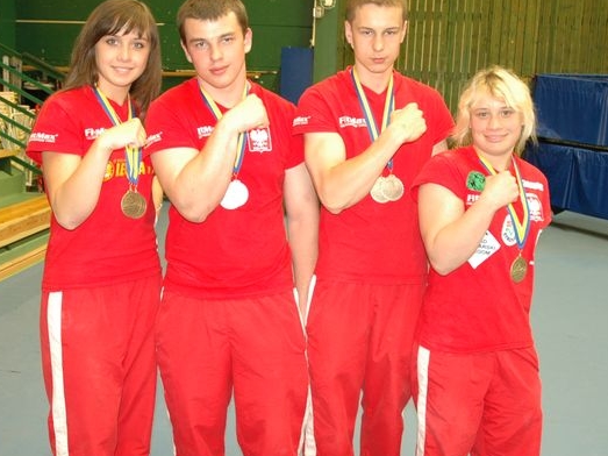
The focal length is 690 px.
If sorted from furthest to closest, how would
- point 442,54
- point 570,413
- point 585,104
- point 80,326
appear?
point 442,54 > point 585,104 > point 570,413 > point 80,326

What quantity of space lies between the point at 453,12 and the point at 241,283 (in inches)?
386

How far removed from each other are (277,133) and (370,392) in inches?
38.5

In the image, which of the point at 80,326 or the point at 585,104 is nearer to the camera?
the point at 80,326

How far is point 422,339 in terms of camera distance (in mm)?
2261

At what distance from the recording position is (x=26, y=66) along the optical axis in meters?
11.1

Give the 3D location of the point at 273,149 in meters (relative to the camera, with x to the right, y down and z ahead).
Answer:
(-0.10, -0.26, 2.29)

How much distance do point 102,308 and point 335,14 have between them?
941 cm

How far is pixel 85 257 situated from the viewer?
2175 mm

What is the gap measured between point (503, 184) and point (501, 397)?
0.67 m

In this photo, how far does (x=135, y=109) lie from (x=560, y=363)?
3.26m

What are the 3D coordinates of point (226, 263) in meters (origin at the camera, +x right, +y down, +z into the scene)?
(-0.25, 0.11, 2.22)

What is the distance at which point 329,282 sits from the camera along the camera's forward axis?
7.87 ft

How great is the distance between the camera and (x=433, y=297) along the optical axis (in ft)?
7.48

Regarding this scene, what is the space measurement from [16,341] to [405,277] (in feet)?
10.1

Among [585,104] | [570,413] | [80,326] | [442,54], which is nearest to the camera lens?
[80,326]

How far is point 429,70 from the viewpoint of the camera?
36.7 ft

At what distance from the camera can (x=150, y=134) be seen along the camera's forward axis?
7.11 ft

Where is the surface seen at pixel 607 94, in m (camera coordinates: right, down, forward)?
(3.59, -1.58, 8.32)

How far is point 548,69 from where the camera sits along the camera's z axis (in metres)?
11.1

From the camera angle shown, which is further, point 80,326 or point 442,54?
point 442,54

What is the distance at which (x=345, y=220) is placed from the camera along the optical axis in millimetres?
2385
